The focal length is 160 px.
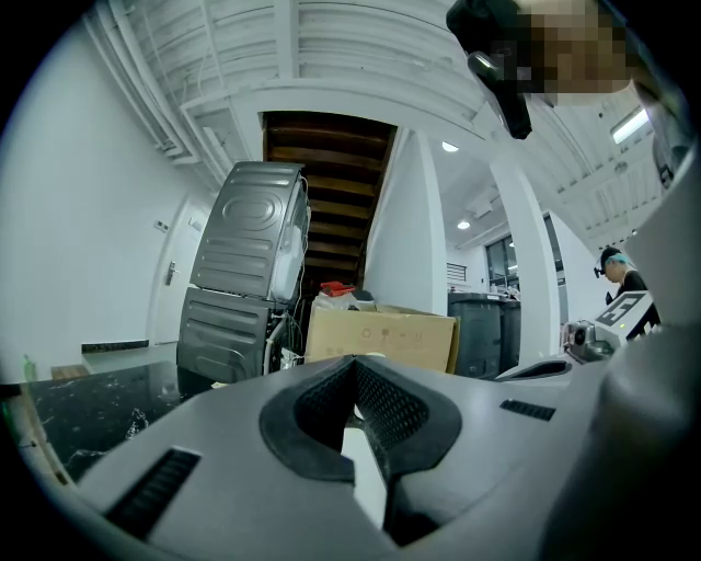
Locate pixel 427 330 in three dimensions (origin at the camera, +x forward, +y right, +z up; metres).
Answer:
(0.532, 0.266, -0.195)

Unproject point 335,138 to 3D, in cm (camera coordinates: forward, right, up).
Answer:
(131.7, -15.2, 130.9)

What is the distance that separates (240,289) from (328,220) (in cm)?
155.3

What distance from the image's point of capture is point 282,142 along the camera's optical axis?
1.36m

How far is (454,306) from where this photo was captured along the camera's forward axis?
0.96 metres

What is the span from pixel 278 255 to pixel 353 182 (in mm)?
1349

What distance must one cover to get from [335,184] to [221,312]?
159.8cm

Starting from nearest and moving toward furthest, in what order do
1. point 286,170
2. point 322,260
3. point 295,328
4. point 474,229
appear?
point 286,170, point 295,328, point 322,260, point 474,229

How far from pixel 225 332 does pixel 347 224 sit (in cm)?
178.1

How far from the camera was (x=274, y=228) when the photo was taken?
31.45 inches

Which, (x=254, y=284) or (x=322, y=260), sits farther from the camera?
(x=322, y=260)

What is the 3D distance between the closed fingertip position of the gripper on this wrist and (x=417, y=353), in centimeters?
51.3

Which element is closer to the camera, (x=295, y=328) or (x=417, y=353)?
(x=417, y=353)

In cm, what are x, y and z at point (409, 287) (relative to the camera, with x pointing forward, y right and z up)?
(108.8, 39.2, -8.7)

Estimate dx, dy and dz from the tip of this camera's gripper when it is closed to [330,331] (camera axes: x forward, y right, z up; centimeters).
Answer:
(38.0, -7.3, -12.1)

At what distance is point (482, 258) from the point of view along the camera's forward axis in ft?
21.61

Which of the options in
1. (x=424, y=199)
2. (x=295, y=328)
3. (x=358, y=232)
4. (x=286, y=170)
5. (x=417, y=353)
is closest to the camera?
(x=417, y=353)

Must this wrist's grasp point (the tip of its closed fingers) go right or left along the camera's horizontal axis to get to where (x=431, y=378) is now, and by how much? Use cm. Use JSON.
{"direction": "right", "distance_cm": 3.3}

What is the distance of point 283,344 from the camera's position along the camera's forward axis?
86.1cm

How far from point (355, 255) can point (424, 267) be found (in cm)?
143.8

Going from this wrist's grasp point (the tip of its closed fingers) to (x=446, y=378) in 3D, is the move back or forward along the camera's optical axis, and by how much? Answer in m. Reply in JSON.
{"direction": "back", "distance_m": 0.041}

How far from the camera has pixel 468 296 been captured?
920mm

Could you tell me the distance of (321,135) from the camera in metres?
1.28

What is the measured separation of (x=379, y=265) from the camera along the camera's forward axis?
6.261 feet

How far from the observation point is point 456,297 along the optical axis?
0.96 m

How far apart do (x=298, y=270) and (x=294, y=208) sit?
39.5 centimetres

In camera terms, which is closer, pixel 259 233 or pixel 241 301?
pixel 241 301
